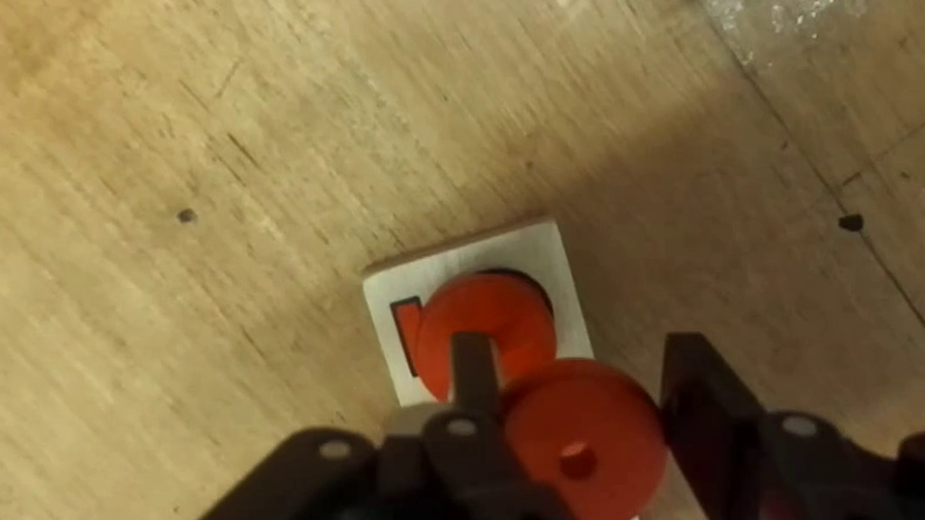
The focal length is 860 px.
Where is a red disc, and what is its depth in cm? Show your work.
Pixel: (586, 442)
Endpoints: (528, 375), (650, 497)
Size in pixels = sqrt((650 - 528)^2 + (497 - 375)^2) = 173 px
True size ≈ 3.2 cm
Depth = focal length * true size / size in pixels = 860 * 3.2 / 173 = 15.9 cm
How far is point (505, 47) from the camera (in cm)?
22.3
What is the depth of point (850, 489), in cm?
10.3
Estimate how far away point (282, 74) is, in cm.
22.5
